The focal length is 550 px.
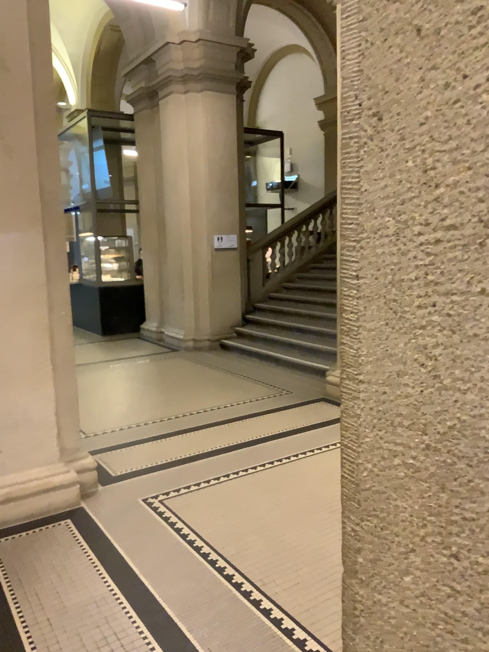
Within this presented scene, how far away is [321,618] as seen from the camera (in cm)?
235

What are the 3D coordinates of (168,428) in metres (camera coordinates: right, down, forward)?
(-0.66, 0.96, 4.81)

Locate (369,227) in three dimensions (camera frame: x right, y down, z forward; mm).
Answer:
(86, -63, 373)

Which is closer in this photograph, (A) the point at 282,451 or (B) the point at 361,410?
(B) the point at 361,410

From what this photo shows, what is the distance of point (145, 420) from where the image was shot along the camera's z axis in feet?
16.3

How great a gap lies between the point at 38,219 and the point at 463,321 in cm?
329

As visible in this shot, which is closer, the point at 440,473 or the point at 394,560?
the point at 440,473

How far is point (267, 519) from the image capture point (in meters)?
3.24

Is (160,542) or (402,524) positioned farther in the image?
(160,542)

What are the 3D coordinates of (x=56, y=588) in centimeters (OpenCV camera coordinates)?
(-91, 130, 263)

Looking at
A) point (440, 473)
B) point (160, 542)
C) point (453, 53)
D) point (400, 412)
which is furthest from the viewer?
point (160, 542)

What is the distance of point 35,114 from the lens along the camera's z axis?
3.21 m

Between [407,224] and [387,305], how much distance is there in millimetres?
57

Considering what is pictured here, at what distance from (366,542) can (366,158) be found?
0.91ft

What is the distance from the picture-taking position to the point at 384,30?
35 cm

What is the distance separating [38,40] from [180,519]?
9.82 ft

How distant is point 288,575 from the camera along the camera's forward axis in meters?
2.67

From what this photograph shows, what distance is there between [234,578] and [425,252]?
2674mm

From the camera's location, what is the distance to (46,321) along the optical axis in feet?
11.2

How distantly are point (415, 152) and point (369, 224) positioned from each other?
2.2 inches

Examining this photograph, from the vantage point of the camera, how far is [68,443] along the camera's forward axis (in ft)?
11.9

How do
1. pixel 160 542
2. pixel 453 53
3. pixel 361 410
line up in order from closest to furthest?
1. pixel 453 53
2. pixel 361 410
3. pixel 160 542

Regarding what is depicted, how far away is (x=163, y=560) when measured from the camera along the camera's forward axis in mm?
2840
